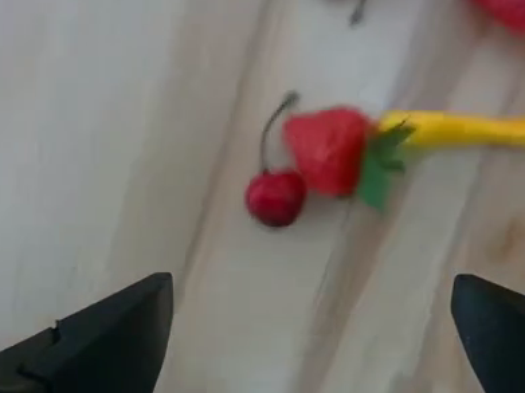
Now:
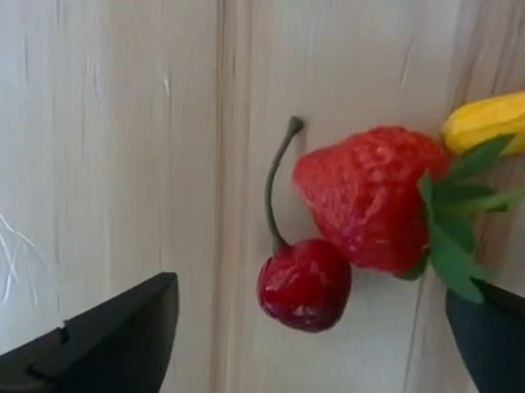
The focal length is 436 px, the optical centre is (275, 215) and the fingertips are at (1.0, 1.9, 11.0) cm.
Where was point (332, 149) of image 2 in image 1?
[311, 116]
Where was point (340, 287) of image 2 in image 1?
[297, 203]
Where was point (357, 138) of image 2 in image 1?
[328, 112]
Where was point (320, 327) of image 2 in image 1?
[278, 226]
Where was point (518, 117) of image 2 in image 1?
[420, 123]
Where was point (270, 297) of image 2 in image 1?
[252, 199]
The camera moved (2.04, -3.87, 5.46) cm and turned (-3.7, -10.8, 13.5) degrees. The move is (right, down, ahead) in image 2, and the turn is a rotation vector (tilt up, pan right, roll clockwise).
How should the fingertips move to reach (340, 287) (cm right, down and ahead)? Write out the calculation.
In image 1: (297, 203)
Lens distortion: small
With the camera's turn undone = (297, 203) rotated by (3.7, 10.8, -13.5) degrees = (374, 159)
Shift in y = 159 − 287 = -128 px
Pixels from centre = 159 − 215 = -56 px
Depth = (focal length × move down − pixels from centre × move ahead) ÷ shift = (436 × (-3.87) − (-56) × 5.46) ÷ (-128) = (-1687.32 − (-305.76)) ÷ (-128) = -1381.56 ÷ (-128) = 10.8 cm
Right of the camera = (x − centre x) × depth ÷ focal length = (340 − 275) × 10.8 ÷ 436 = 1.6 cm
Down from the camera = (y − centre y) × depth ÷ focal length = (287 − 215) × 10.8 ÷ 436 = 1.8 cm
Offset = (right, down, depth) − fingertips = (1.6, 1.8, 10.8) − (1.0, 1.9, 11.0) = (0.6, -0.1, -0.2) cm
Is that point where the fingertips would close? yes
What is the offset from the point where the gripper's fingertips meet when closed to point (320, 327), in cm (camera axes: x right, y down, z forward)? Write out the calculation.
In image 1: (278, 226)
Lens distortion: small
With the camera's turn undone = (278, 226) rotated by (3.7, 10.8, -13.5) degrees = (360, 187)
Shift in y = 187 − 327 = -140 px
Pixels from centre = 187 − 215 = -28 px
Depth = (focal length × move down − pixels from centre × move ahead) ÷ shift = (436 × (-3.87) − (-28) × 5.46) ÷ (-140) = (-1687.32 − (-152.88)) ÷ (-140) = -1534.44 ÷ (-140) = 11.0 cm
Right of the camera = (x − centre x) × depth ÷ focal length = (320 − 275) × 11.0 ÷ 436 = 1.1 cm
Down from the camera = (y − centre y) × depth ÷ focal length = (327 − 215) × 11.0 ÷ 436 = 2.8 cm
Offset = (right, down, depth) − fingertips = (1.1, 2.8, 11.0) − (1.0, 1.9, 11.0) = (0.1, 0.9, 0.0) cm
Is that point where the fingertips would close? yes
